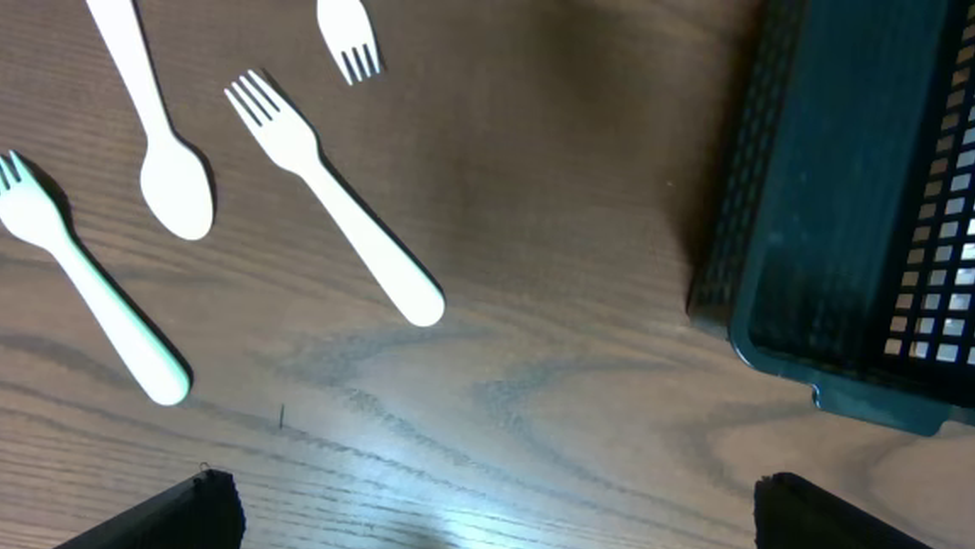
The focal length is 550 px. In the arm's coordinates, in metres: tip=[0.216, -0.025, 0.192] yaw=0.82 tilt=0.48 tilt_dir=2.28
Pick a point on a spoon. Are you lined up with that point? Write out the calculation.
Spoon: at (174, 179)
Where the gripper would land: (466, 377)
Gap right in the image ≈ -0.156 m
Gap up in the image ≈ 0.103 m
Image right, in the arm's axes = (cos(yaw), sin(yaw)) = (cos(0.82), sin(0.82)) = (0.682, 0.731)
Image up, in the arm's axes = (-sin(yaw), cos(yaw)) = (-0.731, 0.682)
Move = gap right * image right + gap up * image up = -0.156 * (0.682, 0.731) + 0.103 * (-0.731, 0.682) = (-0.182, -0.044) m
New position = tip + move = (0.216, -0.025) + (-0.182, -0.044) = (0.034, -0.069) m
Length of the move = sqrt((-0.182)^2 + (-0.044)^2) = 0.187 m
Lined up (within 0.02 m)? 0.187 >= 0.02, so no
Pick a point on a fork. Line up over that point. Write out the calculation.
Fork: at (279, 128)
Where the gripper would land: (466, 377)
Gap right in the image ≈ -0.101 m
Gap up in the image ≈ 0.132 m
Image right, in the arm's axes = (cos(yaw), sin(yaw)) = (cos(0.82), sin(0.82)) = (0.682, 0.731)
Image up, in the arm's axes = (-sin(yaw), cos(yaw)) = (-0.731, 0.682)
Move = gap right * image right + gap up * image up = -0.101 * (0.682, 0.731) + 0.132 * (-0.731, 0.682) = (-0.165, 0.016) m
New position = tip + move = (0.216, -0.025) + (-0.165, 0.016) = (0.051, -0.009) m
Length of the move = sqrt((-0.165)^2 + 0.016^2) = 0.166 m
Lined up to begin with (within 0.02 m)? 0.166 >= 0.02, so no
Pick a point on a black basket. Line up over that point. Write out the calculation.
Black basket: at (862, 282)
Where the gripper would land: (466, 377)
Gap right in the image ≈ 0.218 m
Gap up in the image ≈ 0.055 m
Image right, in the arm's axes = (cos(yaw), sin(yaw)) = (cos(0.82), sin(0.82)) = (0.682, 0.731)
Image up, in the arm's axes = (-sin(yaw), cos(yaw)) = (-0.731, 0.682)
Move = gap right * image right + gap up * image up = 0.218 * (0.682, 0.731) + 0.055 * (-0.731, 0.682) = (0.108, 0.197) m
New position = tip + move = (0.216, -0.025) + (0.108, 0.197) = (0.324, 0.172) m
Length of the move = sqrt(0.108^2 + 0.197^2) = 0.225 m
Lined up to begin with (within 0.02 m)? 0.225 >= 0.02, so no
